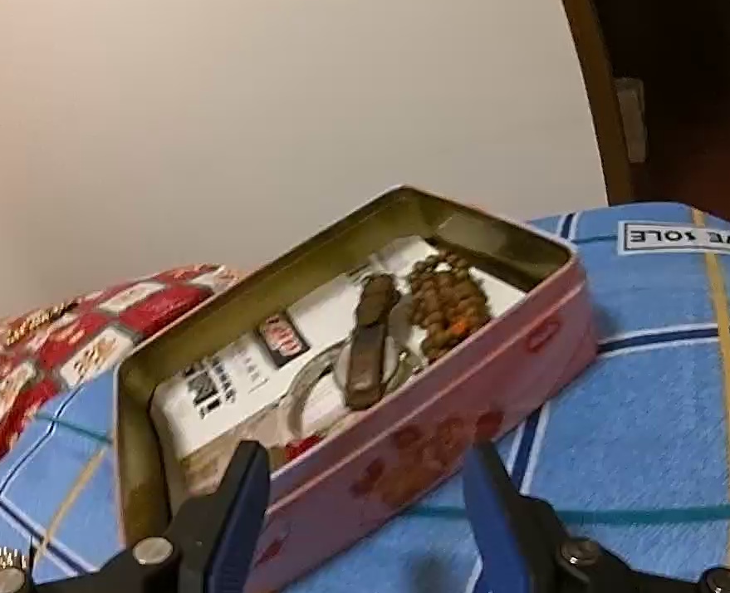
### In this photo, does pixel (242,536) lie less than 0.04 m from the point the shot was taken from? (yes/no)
no

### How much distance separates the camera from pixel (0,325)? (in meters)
~0.813 m

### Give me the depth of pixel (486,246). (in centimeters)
~23.9 cm

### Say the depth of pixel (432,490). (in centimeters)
~17.3 cm

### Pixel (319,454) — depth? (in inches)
~5.8 in

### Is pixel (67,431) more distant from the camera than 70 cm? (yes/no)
no

